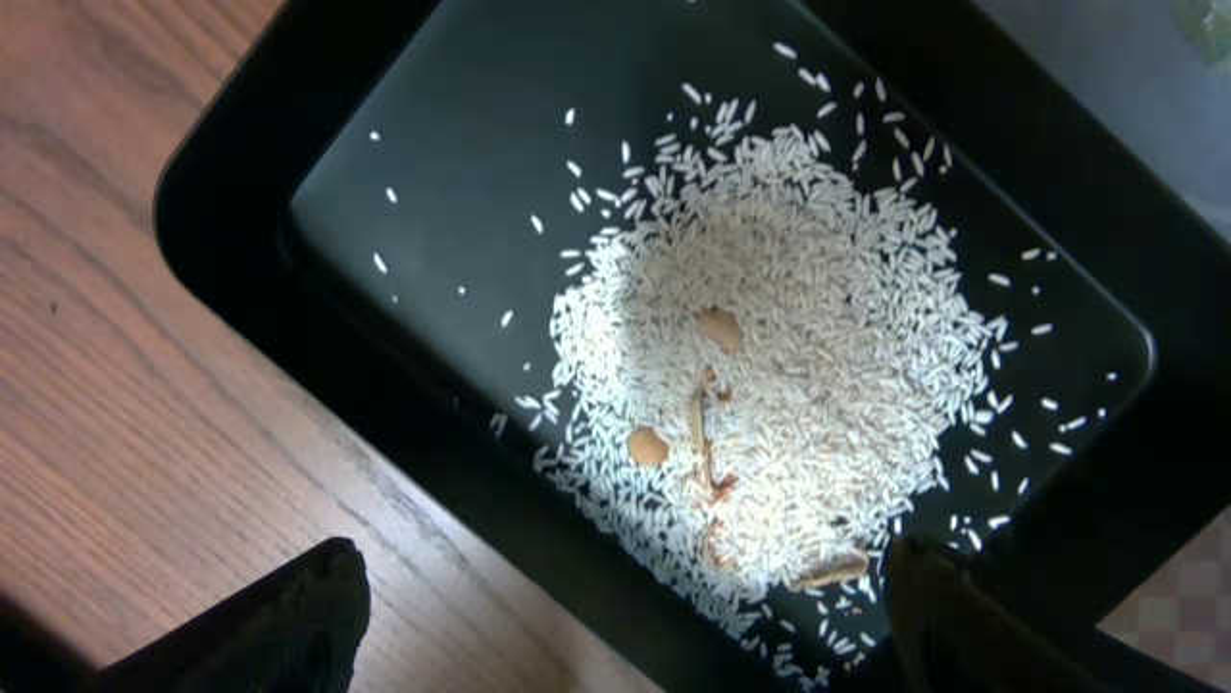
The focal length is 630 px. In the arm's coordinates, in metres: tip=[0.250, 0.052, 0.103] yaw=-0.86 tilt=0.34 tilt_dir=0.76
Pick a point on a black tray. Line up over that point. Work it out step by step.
Black tray: at (464, 112)
Spot straight below the gripper: (624, 412)
Gap right in the image ≈ -0.051 m
Gap up in the image ≈ 0.095 m
Image right, in the arm's axes = (cos(yaw), sin(yaw)) = (cos(-0.86), sin(-0.86)) = (0.652, -0.758)
Image up, in the arm's axes = (-sin(yaw), cos(yaw)) = (0.758, 0.652)
Move = gap right × image right + gap up × image up = -0.051 × (0.652, -0.758) + 0.095 × (0.758, 0.652) = (0.039, 0.101) m
Target = tip + move = (0.250, 0.052) + (0.039, 0.101) = (0.289, 0.153) m
Distance to move = √(0.039² + 0.101²) = 0.108 m
Lined up before moving (within 0.02 m)? 0.108 ≥ 0.02, so no
